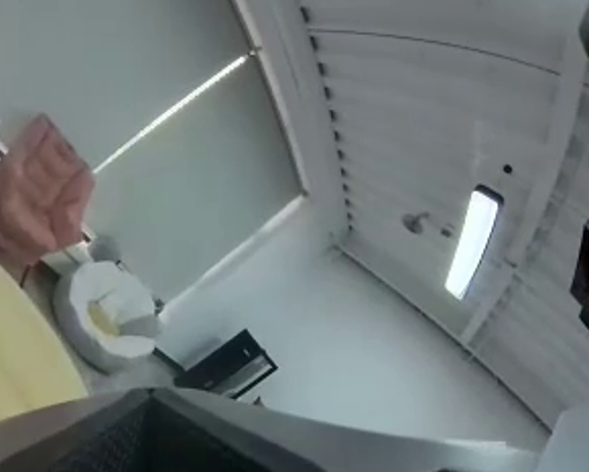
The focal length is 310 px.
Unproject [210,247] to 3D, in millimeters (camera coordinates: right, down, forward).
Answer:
(-812, 111, 2990)

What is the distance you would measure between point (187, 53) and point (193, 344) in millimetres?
2945

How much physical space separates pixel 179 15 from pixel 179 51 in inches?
10.49

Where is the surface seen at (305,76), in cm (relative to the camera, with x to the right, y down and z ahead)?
(16.6, -131.1, 253.9)

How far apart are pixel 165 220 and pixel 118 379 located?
137.5 centimetres

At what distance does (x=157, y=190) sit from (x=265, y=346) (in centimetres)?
214.7

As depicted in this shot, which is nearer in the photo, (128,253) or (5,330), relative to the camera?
(5,330)

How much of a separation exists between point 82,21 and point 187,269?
2.341m

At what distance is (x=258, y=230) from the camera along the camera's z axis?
338.5 centimetres

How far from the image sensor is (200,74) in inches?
84.23

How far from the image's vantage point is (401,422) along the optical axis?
291.6cm

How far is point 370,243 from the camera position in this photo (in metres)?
3.976

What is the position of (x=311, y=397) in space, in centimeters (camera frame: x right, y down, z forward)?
(26.7, 162.3, 310.1)

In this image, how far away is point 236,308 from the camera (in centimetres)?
344.5

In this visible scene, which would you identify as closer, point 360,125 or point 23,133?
point 23,133

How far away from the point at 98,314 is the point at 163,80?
180.7 cm

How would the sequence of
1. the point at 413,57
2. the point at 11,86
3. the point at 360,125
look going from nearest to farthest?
the point at 11,86 < the point at 413,57 < the point at 360,125

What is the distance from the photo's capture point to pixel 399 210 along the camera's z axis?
10.560 ft

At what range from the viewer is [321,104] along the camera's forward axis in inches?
111.16

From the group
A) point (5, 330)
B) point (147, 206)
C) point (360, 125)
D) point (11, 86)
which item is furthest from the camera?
point (360, 125)

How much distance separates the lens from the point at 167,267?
8.938 feet

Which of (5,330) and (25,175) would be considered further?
(25,175)

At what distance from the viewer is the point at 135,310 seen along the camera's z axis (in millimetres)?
2127
